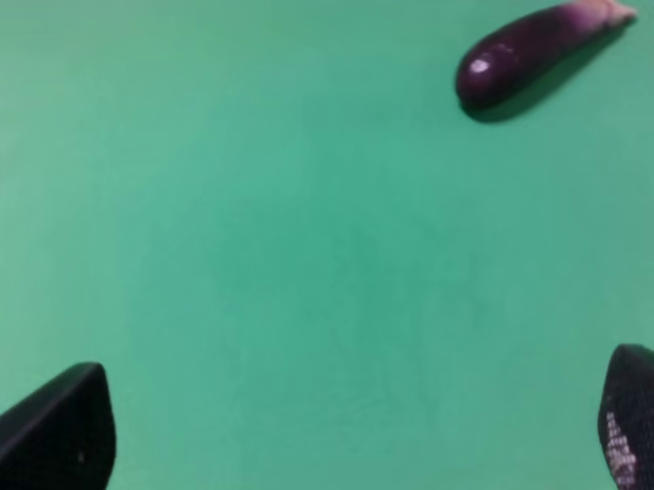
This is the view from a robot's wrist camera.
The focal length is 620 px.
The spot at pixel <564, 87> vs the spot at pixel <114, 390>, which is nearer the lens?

the spot at pixel <114, 390>

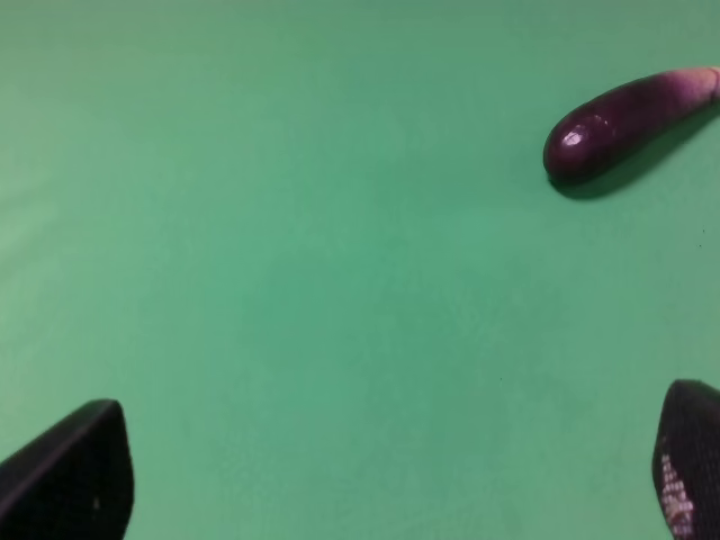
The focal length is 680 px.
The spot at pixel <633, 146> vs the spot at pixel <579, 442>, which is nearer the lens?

the spot at pixel <579, 442>

